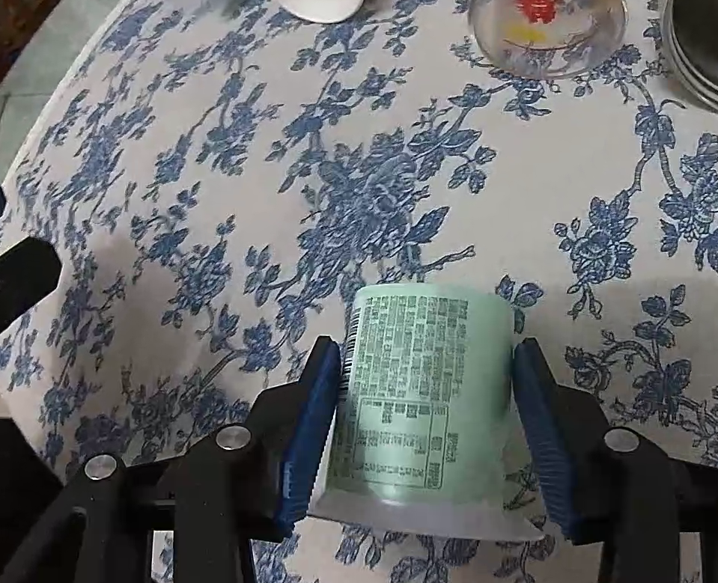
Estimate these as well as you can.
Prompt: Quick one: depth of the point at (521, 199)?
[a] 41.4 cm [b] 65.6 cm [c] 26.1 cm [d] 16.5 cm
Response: [d]

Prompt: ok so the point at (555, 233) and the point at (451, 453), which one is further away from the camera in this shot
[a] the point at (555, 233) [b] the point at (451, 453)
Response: [a]

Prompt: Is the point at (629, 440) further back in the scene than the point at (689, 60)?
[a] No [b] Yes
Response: [a]

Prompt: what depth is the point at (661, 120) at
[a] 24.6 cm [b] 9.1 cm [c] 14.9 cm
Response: [c]

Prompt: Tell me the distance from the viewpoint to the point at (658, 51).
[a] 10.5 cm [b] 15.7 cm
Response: [b]

